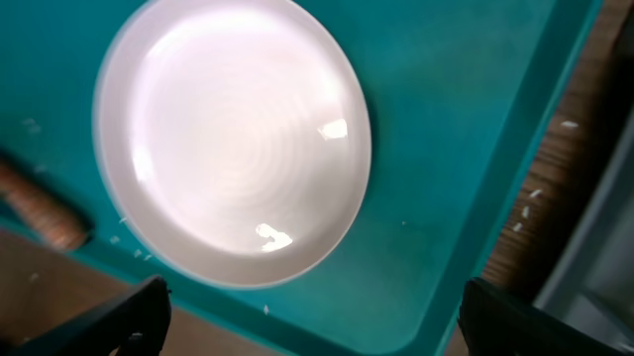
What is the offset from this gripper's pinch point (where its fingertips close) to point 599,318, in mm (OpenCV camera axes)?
(107, 19, 25)

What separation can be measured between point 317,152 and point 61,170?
22.2 cm

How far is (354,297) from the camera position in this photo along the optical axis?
21.4cm

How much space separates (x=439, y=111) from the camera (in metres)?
0.18

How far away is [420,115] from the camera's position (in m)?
0.18

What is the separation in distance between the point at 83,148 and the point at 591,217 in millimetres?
326

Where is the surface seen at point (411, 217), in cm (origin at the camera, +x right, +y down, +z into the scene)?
(5.9, 2.4, 19.4)

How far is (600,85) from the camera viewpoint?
157 millimetres

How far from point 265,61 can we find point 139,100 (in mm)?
99

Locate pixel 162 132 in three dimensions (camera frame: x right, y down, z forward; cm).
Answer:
(-10.7, -3.1, 22.6)

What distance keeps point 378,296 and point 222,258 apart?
4.38 inches

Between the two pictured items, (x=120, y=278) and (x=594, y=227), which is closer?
(x=594, y=227)

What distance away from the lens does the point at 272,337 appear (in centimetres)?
22.7

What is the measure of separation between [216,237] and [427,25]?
19.1cm

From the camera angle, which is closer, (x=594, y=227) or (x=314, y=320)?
(x=594, y=227)

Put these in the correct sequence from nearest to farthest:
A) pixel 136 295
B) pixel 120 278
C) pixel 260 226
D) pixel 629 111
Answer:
pixel 136 295
pixel 629 111
pixel 260 226
pixel 120 278

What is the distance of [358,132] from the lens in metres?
0.19

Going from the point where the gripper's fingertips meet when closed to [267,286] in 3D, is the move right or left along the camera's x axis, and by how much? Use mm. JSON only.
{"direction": "left", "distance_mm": 31}

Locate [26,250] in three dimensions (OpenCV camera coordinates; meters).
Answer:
(-0.269, 0.069, 0.297)

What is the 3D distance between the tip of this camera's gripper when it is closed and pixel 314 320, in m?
0.15

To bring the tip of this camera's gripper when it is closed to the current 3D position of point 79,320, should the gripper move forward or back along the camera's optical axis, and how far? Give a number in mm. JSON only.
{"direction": "back", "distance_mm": 30}

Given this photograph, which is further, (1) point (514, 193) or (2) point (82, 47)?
(2) point (82, 47)

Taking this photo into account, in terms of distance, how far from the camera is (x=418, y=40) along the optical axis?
0.17 meters

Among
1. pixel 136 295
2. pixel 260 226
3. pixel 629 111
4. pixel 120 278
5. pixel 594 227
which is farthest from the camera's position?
pixel 120 278

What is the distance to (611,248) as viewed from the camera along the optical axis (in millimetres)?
122

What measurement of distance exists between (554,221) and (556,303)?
51 mm

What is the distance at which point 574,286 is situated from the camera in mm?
134
